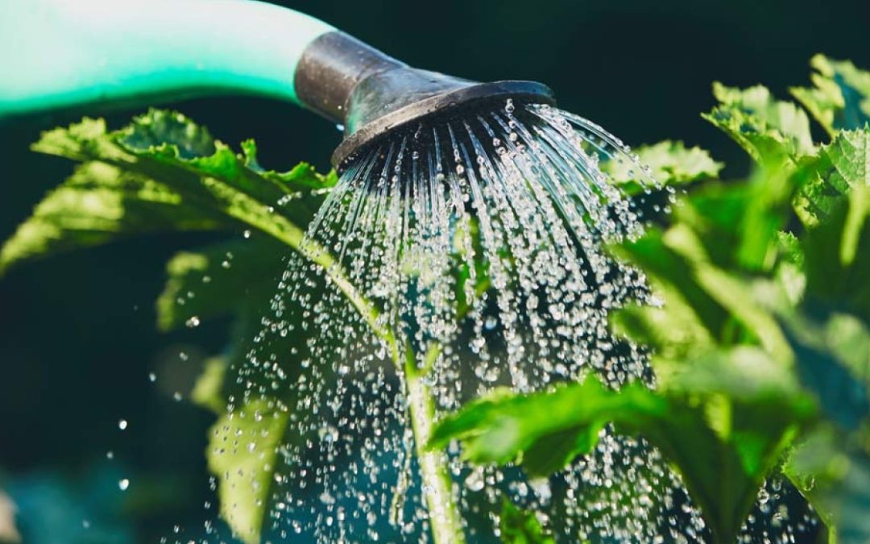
A grasp on the green leaf at (246, 463) requires a jaw opening of about 34 millimetres.
The real-world length of the metal nozzle comes to approximately 94 millimetres.
From where the picture was taken, the metal nozzle is about 718 millimetres away.
In the depth comparison of the green leaf at (246, 463) and the plant stem at (413, 381), the closer one is the plant stem.
